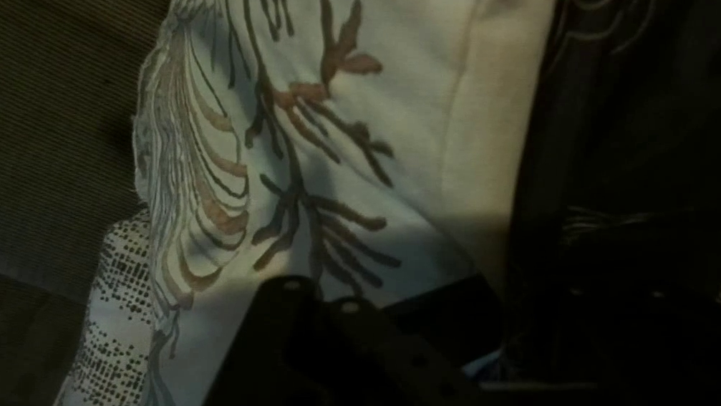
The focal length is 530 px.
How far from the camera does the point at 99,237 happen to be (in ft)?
2.240

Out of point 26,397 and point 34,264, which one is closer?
point 34,264

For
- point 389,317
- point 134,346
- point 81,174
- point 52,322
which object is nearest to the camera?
point 389,317

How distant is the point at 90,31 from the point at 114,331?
0.328 meters

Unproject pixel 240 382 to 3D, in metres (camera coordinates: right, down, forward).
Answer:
(-0.021, 0.032, 0.096)

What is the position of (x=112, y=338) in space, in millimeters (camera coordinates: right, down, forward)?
(-264, 146, 584)

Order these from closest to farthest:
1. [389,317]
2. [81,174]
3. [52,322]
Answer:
1. [389,317]
2. [81,174]
3. [52,322]

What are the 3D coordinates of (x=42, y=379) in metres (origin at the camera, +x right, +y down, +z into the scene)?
(-0.448, 0.251, 0.779)

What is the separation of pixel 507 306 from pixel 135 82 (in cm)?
60.1

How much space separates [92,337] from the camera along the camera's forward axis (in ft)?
1.954

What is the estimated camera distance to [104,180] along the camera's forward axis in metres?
0.659

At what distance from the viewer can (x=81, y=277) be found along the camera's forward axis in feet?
2.324

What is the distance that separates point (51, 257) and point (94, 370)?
18.0 cm

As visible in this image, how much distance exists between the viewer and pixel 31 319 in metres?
0.741

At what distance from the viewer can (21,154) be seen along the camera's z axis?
2.103 ft

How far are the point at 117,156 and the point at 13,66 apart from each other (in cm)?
13.7

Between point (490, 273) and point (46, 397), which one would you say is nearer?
point (490, 273)

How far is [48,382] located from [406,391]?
856 mm

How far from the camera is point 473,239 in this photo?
12.6cm

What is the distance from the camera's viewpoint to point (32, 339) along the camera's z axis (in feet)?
2.470

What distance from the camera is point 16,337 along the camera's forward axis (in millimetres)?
750

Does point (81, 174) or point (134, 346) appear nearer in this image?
point (134, 346)

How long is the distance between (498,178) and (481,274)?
1.07 inches
